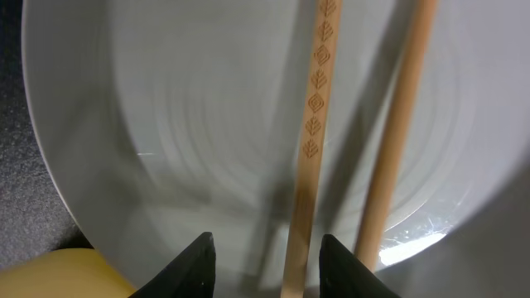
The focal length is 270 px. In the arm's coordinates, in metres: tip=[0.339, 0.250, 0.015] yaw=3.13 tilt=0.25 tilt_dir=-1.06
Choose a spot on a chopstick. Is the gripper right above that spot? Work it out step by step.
Chopstick: pixel (403, 98)
Going straight down, the gripper lands at: (267, 224)
Error right in the picture ≈ 0.047 m
Error up in the picture ≈ 0.052 m
Picture right, in the arm's axes = (cos(yaw), sin(yaw)) = (cos(3.13), sin(3.13)) = (-1.000, 0.012)
Picture up, in the arm's axes = (-sin(yaw), cos(yaw)) = (-0.012, -1.000)
Move = error right × picture right + error up × picture up = 0.047 × (-1.000, 0.012) + 0.052 × (-0.012, -1.000) = (-0.048, -0.051) m
Goal = tip + move = (0.339, 0.250) + (-0.048, -0.051) = (0.291, 0.199) m
Length of the move = √((-0.048)² + (-0.051)²) = 0.070 m
Lined up (within 0.02 m)? 0.070 ≥ 0.02, so no
